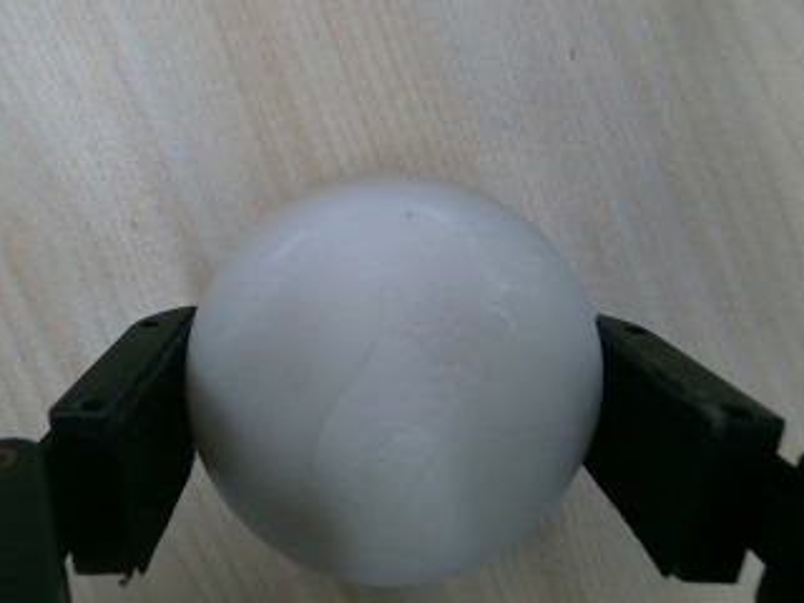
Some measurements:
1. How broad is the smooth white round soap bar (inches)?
2.4 inches or so.
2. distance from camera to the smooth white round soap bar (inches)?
Roughly 2.9 inches.
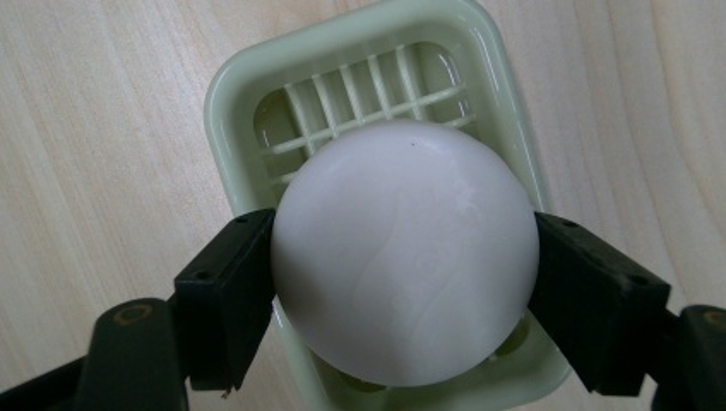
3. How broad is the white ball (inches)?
2.3 inches or so.
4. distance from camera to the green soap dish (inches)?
Roughly 4.3 inches.
